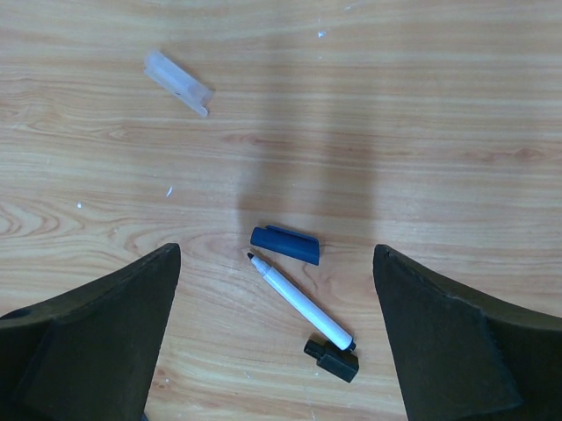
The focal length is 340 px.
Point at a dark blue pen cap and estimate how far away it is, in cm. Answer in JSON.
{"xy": [299, 246], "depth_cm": 19.7}
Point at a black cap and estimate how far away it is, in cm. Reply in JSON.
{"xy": [338, 361], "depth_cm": 20.5}
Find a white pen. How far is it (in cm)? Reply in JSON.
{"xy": [340, 338], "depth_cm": 20.5}
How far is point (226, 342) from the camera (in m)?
0.226
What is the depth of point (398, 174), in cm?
19.1
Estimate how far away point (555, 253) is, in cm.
18.7
